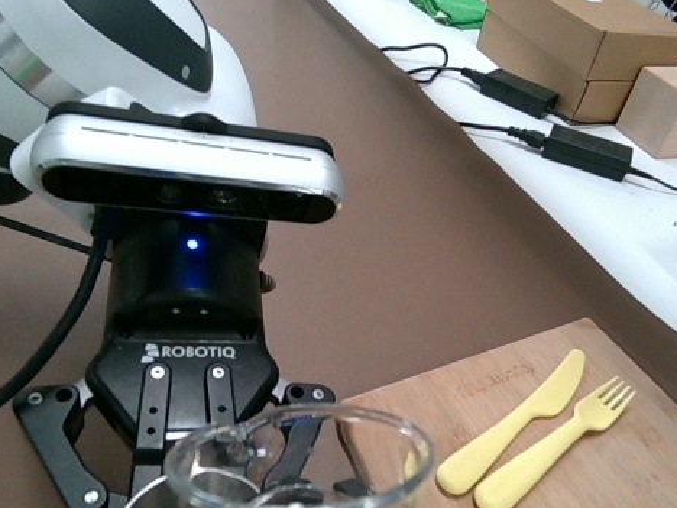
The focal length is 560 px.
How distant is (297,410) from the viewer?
15.6cm

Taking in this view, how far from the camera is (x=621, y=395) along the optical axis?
0.39 m

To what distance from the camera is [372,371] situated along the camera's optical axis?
42.1 centimetres

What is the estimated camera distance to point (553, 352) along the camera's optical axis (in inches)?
16.98

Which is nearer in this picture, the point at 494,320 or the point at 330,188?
the point at 330,188

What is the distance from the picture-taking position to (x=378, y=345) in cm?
44.3

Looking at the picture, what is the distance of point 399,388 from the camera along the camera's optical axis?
0.39m

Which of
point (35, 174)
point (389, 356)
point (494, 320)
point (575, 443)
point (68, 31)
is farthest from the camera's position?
point (494, 320)

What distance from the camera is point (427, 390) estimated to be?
0.39 metres

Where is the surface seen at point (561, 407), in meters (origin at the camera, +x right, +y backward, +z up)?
(0.159, -0.384, -0.109)

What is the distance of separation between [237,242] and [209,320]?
3.4 centimetres

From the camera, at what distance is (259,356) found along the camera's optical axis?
0.23 meters

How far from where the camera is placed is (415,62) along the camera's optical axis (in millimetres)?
919

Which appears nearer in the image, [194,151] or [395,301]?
[194,151]

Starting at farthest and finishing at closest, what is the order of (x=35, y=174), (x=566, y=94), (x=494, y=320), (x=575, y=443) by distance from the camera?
(x=566, y=94) → (x=494, y=320) → (x=575, y=443) → (x=35, y=174)

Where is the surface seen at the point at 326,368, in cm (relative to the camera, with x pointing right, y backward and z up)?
(-0.9, -41.9, -8.7)

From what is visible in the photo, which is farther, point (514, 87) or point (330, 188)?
point (514, 87)

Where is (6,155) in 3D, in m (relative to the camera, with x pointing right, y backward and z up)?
(-0.146, -0.255, 0.043)

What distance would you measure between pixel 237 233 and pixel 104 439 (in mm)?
204

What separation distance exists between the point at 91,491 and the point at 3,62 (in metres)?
0.17

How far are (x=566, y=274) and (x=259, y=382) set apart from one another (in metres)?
0.40

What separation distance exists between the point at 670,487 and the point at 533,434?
0.310 feet

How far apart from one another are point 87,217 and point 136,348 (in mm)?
55
